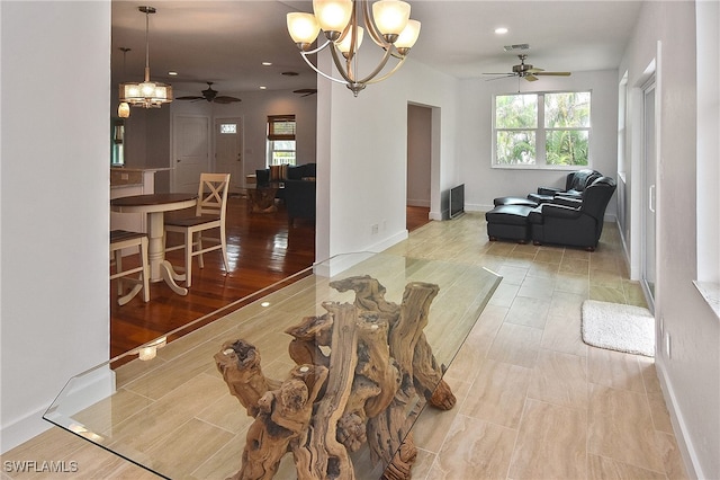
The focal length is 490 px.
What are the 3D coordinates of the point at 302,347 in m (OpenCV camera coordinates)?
(-0.24, 0.44, 2.00)

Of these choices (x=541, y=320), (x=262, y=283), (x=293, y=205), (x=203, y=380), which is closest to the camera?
(x=203, y=380)

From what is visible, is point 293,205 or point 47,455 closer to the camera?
point 47,455

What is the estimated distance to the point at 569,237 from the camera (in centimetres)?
617

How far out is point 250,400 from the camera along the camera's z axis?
5.36 feet

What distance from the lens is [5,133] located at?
6.46ft

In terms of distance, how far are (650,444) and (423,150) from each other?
866 cm

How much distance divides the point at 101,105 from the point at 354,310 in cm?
156

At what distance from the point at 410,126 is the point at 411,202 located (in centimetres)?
159

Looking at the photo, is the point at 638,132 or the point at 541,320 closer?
the point at 541,320

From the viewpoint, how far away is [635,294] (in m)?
4.28

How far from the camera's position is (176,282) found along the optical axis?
450 cm

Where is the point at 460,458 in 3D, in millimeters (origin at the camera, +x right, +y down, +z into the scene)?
(413, 892, 2016)

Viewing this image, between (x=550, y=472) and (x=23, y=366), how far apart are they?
2.21m

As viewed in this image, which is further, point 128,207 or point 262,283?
point 262,283

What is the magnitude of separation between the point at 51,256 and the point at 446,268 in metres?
2.23

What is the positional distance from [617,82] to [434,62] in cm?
309

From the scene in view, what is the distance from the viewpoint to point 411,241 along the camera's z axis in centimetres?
669

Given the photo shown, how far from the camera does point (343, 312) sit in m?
2.23

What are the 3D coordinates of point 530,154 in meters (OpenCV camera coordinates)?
(3.10, -1.55, 8.95)

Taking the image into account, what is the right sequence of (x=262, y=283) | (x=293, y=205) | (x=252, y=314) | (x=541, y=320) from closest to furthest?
(x=252, y=314) → (x=541, y=320) → (x=262, y=283) → (x=293, y=205)

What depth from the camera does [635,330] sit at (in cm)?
342

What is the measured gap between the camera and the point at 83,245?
232 centimetres
